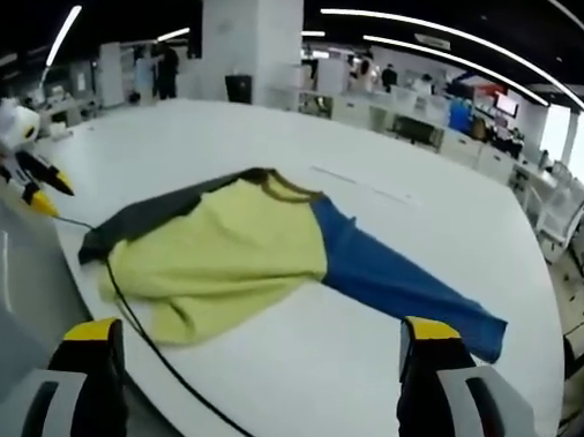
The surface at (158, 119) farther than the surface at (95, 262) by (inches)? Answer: It's 30.4 inches farther away.
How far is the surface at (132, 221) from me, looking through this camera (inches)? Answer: It's roughly 13.4 inches from the lens.
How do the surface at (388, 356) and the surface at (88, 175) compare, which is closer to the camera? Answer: The surface at (388, 356) is the nearer one.
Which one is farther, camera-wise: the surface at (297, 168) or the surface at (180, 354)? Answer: The surface at (297, 168) is further away.
